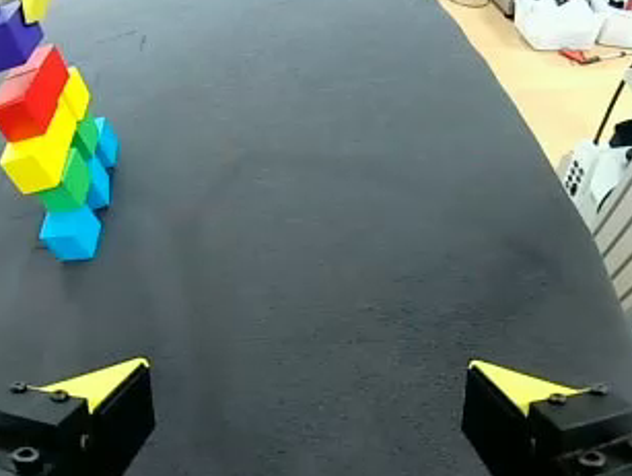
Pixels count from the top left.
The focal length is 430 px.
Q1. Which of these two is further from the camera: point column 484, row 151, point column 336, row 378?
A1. Of point column 484, row 151 and point column 336, row 378, the camera is farther from point column 484, row 151.

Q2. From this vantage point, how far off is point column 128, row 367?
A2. Point column 128, row 367 has a depth from the camera of 97 millimetres.

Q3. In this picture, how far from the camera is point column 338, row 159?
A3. Along the camera's viewing axis, point column 338, row 159 is 307 millimetres out.

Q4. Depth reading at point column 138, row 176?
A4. Along the camera's viewing axis, point column 138, row 176 is 317 millimetres out.

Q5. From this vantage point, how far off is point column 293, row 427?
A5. In this image, the depth of point column 293, row 427 is roughly 209 millimetres.

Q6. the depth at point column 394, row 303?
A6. The camera sees point column 394, row 303 at a depth of 243 millimetres.

